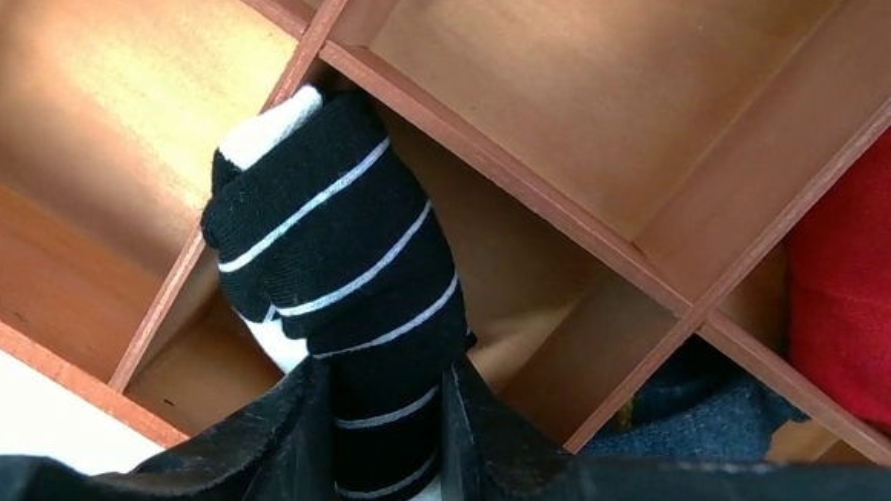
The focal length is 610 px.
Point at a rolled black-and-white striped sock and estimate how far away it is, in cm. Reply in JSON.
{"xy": [346, 277], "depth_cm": 11.8}
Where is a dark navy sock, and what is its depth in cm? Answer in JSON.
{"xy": [699, 400], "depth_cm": 12.5}
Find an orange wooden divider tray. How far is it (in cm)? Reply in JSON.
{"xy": [92, 69], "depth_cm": 15.0}
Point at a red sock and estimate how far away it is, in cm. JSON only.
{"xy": [845, 301], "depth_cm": 12.6}
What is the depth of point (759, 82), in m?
0.137
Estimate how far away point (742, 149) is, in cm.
12.9
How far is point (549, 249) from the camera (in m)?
0.154
